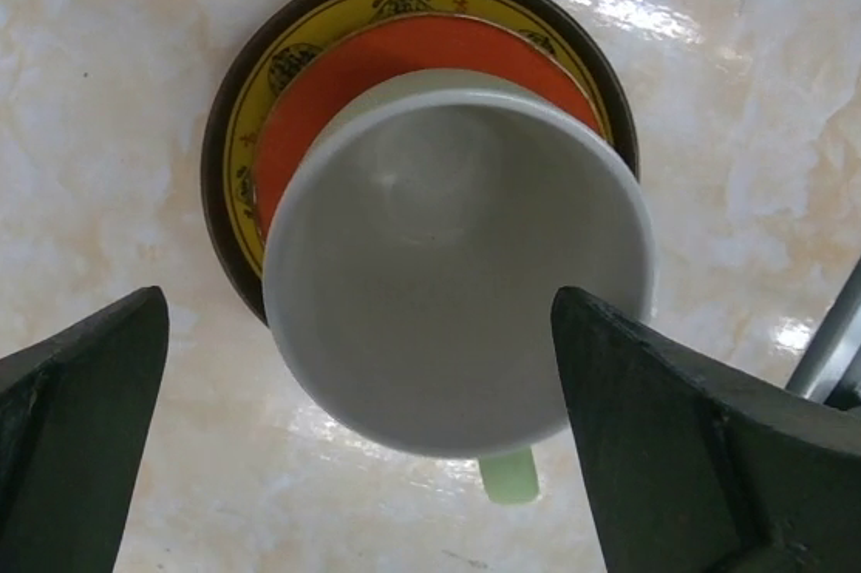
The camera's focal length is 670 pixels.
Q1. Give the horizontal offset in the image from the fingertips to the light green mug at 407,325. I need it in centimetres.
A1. right: 1.1 centimetres

